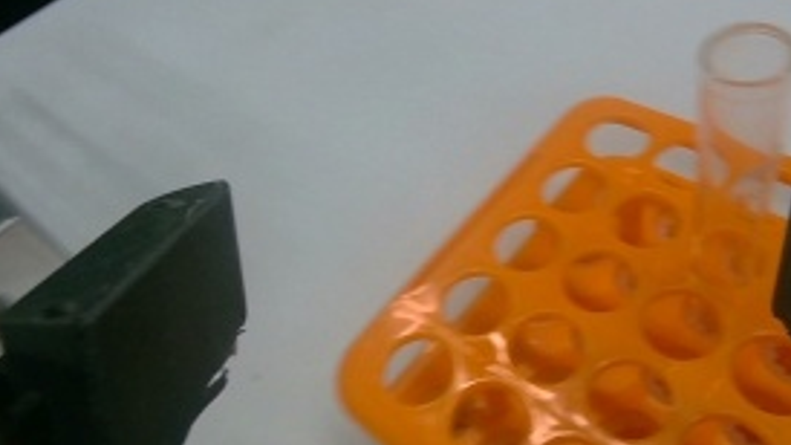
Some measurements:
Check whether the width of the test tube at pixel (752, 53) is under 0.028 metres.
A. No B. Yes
B. Yes
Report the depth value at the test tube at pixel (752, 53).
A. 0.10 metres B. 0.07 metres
A. 0.10 metres
